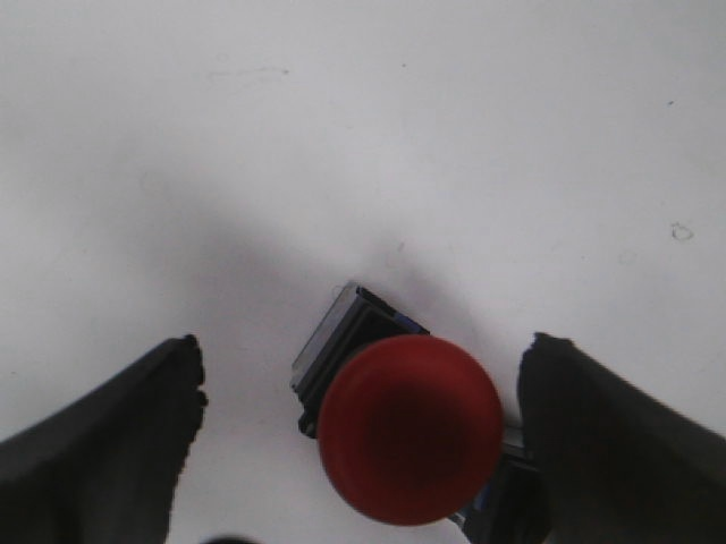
the red button seen at (411, 426) z-depth (cm):
11.1
depth to the surface at (448, 262) (cm):
18.9
farther from viewpoint the surface at (478, 67) vs the surface at (644, 398):
surface at (478, 67)
the surface at (539, 113) depth estimate (cm):
19.4
point-to-point distance the red button seen at (411, 426)–the surface at (55, 153) (cm):
13.2
true distance the surface at (478, 67) to the surface at (644, 398) (cm):
13.3
